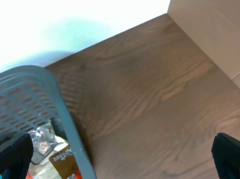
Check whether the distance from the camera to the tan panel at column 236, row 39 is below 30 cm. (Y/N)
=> N
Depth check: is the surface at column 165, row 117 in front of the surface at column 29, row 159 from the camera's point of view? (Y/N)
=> N
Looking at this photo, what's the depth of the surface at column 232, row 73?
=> around 57.2 cm
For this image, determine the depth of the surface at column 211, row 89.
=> around 58.2 cm
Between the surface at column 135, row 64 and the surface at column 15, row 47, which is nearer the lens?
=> the surface at column 15, row 47
